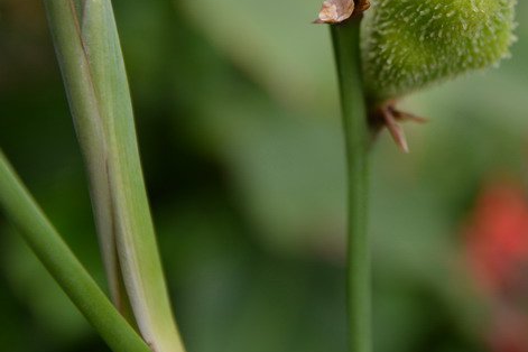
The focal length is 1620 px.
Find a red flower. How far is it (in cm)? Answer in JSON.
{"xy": [505, 237], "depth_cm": 42.4}
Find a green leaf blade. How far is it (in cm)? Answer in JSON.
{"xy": [86, 45], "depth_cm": 16.6}
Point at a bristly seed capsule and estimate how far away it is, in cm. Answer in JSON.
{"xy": [446, 5], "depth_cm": 17.1}
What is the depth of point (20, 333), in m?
0.413
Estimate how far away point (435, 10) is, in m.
0.171
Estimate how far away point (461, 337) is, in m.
0.444
